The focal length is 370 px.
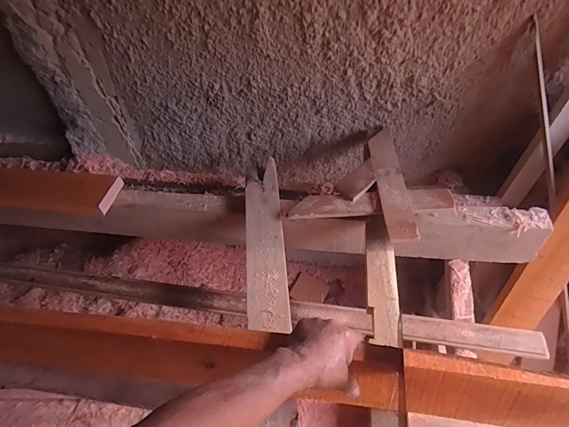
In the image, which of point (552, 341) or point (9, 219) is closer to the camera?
point (552, 341)

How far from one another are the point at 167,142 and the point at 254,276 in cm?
59.5

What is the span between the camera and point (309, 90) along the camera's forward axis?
37.05 inches

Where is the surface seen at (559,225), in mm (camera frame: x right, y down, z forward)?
(645, 29, 858)

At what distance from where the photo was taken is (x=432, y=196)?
0.81 m

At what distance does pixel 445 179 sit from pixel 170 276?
1.00m

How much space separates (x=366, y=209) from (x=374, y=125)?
30.4cm

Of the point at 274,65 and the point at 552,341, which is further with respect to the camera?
the point at 552,341

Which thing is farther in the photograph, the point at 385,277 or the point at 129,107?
the point at 129,107

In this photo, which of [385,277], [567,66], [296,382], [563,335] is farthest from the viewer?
[563,335]

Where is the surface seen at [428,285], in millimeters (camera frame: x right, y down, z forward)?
(499, 248, 1269)

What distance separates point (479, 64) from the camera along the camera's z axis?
838 mm

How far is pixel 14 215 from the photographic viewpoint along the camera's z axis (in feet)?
3.77

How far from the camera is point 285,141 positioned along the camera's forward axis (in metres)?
1.07

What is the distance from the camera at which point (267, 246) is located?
2.581ft

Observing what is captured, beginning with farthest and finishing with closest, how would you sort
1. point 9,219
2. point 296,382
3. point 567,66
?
point 9,219 > point 567,66 > point 296,382

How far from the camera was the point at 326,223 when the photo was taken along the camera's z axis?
0.88m

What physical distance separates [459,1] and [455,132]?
0.34 metres

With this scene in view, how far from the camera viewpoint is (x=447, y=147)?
1.03 metres

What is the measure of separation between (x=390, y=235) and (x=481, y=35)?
1.577ft

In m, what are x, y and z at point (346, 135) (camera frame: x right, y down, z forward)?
(0.175, -0.220, 1.031)

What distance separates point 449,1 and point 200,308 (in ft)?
2.83

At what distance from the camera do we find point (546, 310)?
0.96 m
